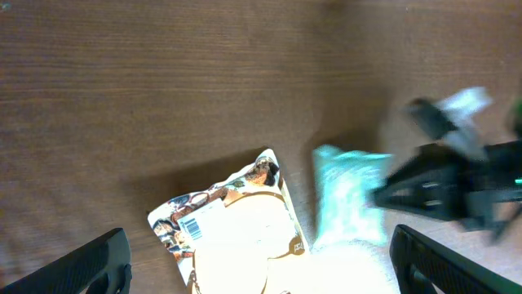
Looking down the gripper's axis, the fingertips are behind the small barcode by 138 mm.
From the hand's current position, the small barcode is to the left.
